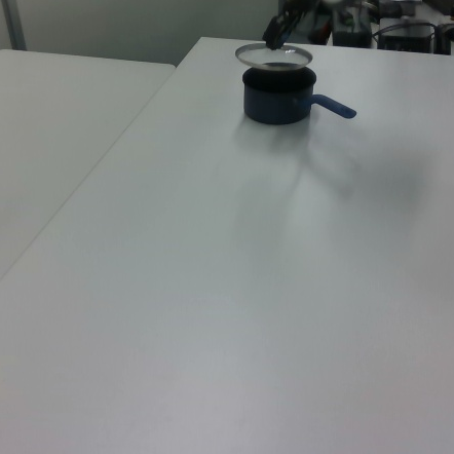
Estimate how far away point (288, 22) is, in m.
1.308
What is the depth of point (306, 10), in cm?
127.2
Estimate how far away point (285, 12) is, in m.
1.288
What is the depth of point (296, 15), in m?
1.300
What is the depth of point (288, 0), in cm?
127.0
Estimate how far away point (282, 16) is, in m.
1.283
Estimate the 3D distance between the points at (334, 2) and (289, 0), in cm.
18.8
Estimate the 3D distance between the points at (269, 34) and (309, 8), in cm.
9.7
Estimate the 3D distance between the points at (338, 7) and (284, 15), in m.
0.186
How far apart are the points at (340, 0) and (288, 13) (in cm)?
21.2
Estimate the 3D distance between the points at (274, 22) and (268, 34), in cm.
4.1
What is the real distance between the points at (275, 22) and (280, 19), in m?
0.012
